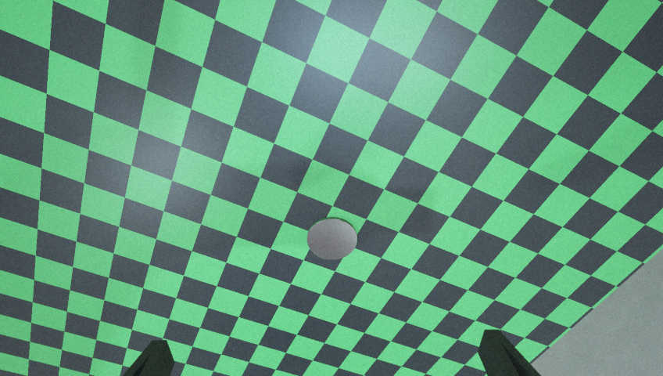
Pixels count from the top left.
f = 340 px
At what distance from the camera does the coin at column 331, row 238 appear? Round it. 17 cm
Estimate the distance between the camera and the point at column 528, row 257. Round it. 18 cm
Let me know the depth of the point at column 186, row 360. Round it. 21 cm
